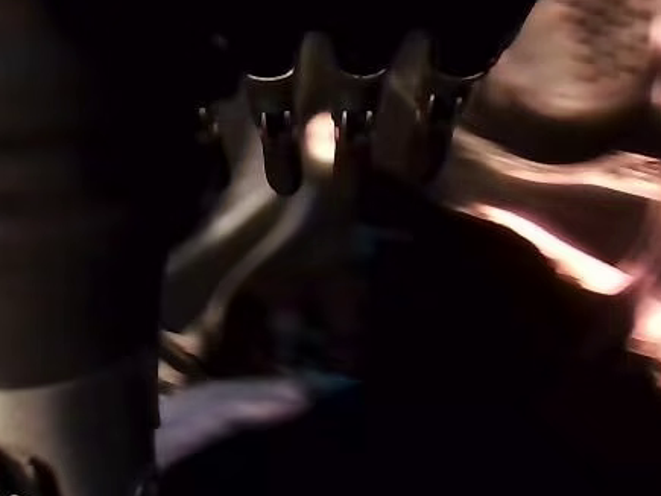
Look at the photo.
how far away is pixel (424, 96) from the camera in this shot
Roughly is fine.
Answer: 5 inches
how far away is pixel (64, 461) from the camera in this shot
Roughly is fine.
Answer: 3 inches
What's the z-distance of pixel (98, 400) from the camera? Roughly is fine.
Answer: 3 inches
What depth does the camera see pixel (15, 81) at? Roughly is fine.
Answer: 2 inches
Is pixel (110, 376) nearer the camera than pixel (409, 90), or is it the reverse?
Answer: Pixel (110, 376)
